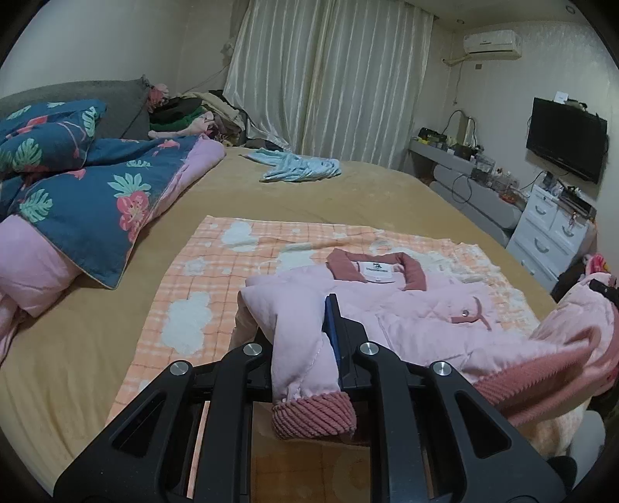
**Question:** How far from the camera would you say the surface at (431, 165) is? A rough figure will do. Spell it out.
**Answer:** ninety-six inches

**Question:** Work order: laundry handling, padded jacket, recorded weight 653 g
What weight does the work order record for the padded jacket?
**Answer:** 653 g

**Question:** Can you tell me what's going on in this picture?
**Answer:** Black gripper jaws reach toward a pale pink padded jacket laid over a checked blanket on a bed, in a bedroom with curtains, a wall-mounted TV and an air conditioner.

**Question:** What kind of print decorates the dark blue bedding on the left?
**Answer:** Floral

